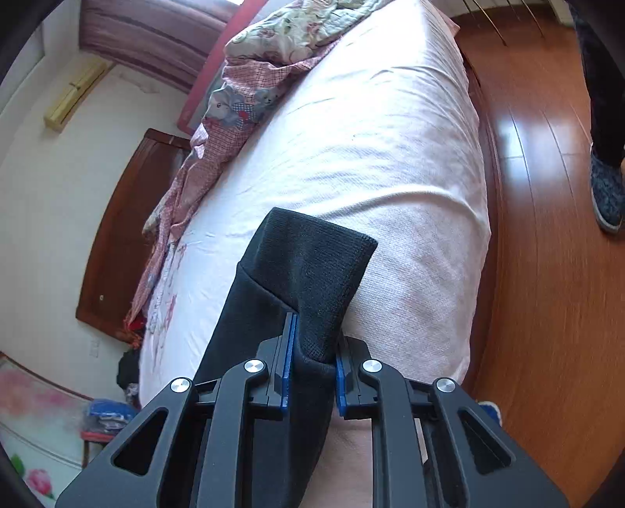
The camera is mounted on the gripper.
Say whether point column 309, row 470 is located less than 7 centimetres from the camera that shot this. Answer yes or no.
no

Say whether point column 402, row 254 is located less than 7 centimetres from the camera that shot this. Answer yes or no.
no

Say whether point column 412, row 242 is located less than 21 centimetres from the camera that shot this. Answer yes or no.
yes

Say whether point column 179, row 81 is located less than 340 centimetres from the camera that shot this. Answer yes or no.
yes

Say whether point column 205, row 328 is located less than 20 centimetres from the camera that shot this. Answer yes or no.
no

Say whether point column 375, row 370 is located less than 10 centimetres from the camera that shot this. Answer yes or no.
yes

